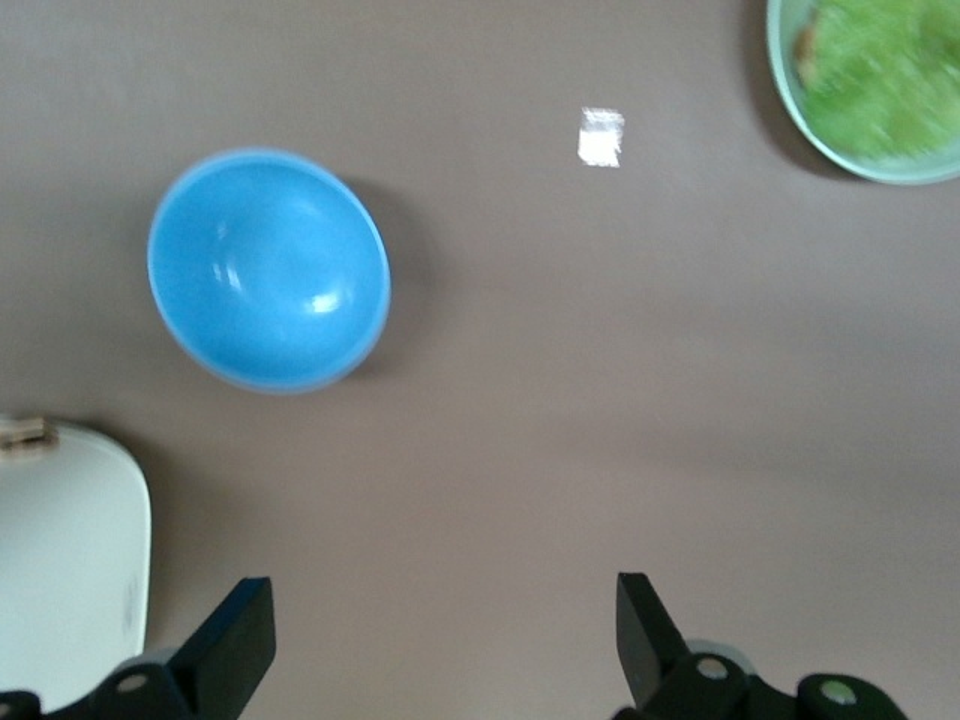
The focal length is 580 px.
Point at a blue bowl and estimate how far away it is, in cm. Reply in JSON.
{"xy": [267, 266], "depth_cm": 37.2}
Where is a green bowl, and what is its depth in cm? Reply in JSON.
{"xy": [888, 171], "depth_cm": 36.0}
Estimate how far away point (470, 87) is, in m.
0.35
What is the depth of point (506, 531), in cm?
44.9
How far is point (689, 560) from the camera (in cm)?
46.4
